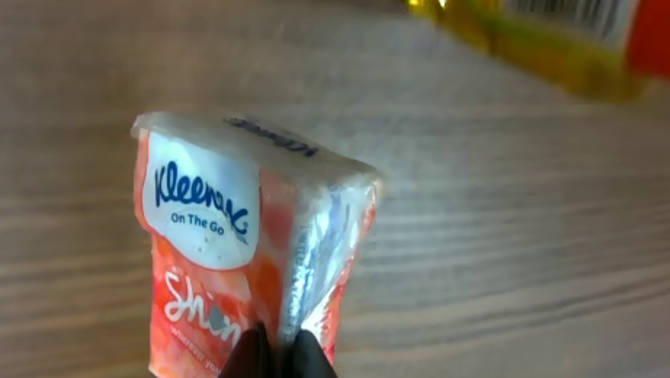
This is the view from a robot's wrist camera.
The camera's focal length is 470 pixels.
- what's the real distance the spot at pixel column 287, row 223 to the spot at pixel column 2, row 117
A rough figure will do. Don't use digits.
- four inches
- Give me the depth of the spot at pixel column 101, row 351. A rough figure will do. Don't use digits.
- seven inches
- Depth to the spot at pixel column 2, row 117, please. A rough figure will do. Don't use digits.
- five inches
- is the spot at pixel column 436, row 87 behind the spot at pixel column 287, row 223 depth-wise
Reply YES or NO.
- YES
